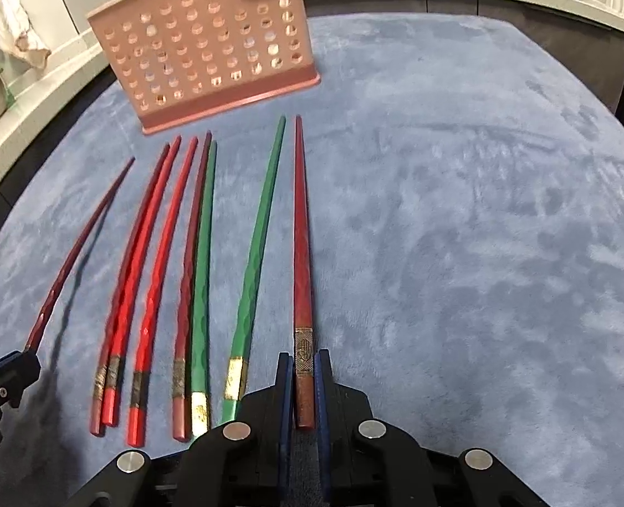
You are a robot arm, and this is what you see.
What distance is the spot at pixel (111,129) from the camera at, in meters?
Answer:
~0.352 m
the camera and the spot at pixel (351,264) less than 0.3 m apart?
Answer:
yes
